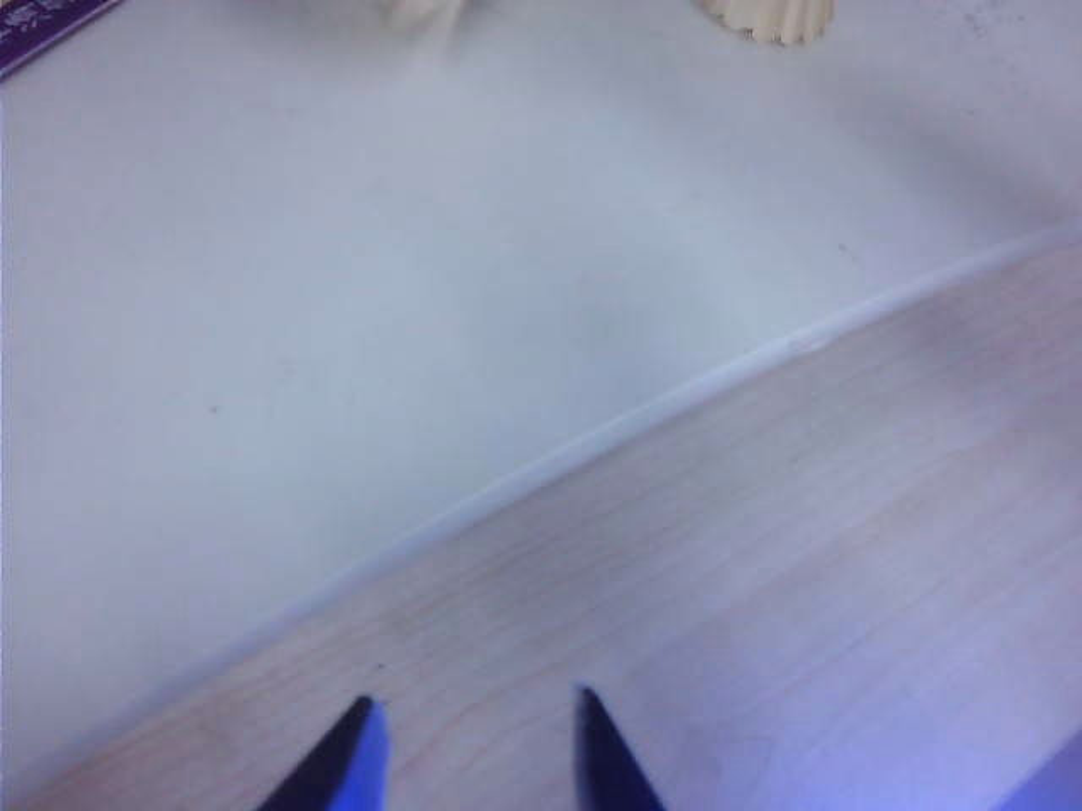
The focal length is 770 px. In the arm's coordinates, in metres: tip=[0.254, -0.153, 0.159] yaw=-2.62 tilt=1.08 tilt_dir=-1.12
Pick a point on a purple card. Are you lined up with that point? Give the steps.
Purple card: pixel (24, 43)
Spot straight below the gripper: (456, 800)
Error right in the image ≈ -0.163 m
Error up in the image ≈ 0.216 m
Image right, in the arm's axes = (cos(yaw), sin(yaw)) = (cos(-2.62), sin(-2.62)) = (-0.867, -0.498)
Image up, in the arm's axes = (-sin(yaw), cos(yaw)) = (0.498, -0.867)
Move = error right × image right + error up × image up = -0.163 × (-0.867, -0.498) + 0.216 × (0.498, -0.867) = (0.249, -0.106) m
Goal = tip + move = (0.254, -0.153) + (0.249, -0.106) = (0.503, -0.259) m
Length of the move = √(0.249² + (-0.106)²) = 0.271 m
Lined up (within 0.02 m)? 0.271 ≥ 0.02, so no
